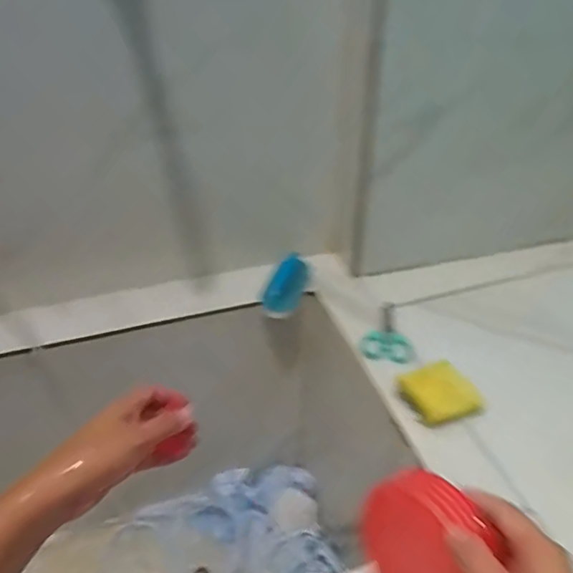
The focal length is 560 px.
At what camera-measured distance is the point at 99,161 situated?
2.407 ft

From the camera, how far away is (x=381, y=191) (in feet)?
2.57

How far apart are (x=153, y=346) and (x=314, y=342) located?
0.777ft

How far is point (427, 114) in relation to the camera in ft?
2.46

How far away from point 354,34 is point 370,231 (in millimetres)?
265

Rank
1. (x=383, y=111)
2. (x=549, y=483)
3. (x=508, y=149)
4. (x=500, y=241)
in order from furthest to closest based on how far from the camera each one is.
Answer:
(x=500, y=241) → (x=508, y=149) → (x=383, y=111) → (x=549, y=483)

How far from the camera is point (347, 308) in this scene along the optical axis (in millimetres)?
794

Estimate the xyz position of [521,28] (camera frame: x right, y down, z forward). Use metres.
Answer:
(0.306, -0.337, 0.730)

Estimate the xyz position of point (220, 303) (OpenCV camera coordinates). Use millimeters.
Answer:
(-93, 24, 799)

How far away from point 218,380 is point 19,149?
0.42 metres

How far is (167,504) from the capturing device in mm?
964

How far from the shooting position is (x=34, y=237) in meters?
0.75

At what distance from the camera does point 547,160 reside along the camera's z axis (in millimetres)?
869

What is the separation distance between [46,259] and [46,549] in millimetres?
482

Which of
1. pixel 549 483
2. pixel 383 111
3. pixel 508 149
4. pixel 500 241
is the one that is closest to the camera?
pixel 549 483

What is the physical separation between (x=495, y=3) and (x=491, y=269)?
1.257 feet

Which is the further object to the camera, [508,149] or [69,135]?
[508,149]

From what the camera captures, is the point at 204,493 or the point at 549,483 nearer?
the point at 549,483

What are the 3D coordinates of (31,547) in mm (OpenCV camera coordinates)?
(-171, 175, 375)

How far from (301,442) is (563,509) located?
1.547ft

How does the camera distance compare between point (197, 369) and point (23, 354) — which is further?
point (197, 369)

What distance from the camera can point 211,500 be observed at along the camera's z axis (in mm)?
963

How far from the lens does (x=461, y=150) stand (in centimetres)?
81.3
